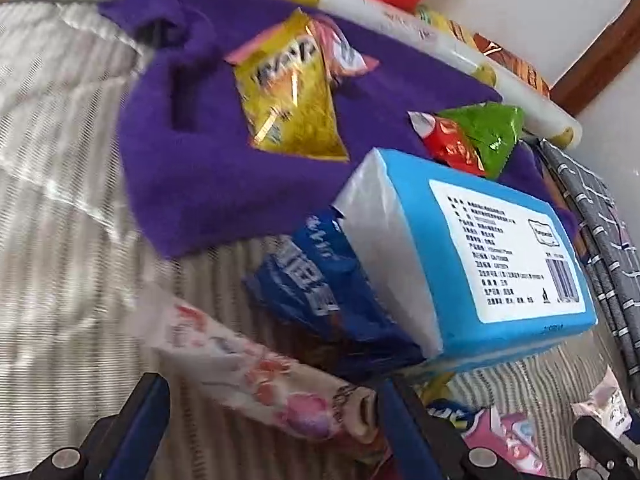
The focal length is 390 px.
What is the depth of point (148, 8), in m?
0.185
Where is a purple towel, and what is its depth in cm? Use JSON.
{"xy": [198, 186], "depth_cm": 14.0}
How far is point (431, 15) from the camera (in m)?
0.380
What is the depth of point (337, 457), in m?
0.136
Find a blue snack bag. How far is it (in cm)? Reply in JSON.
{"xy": [312, 283], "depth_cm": 13.1}
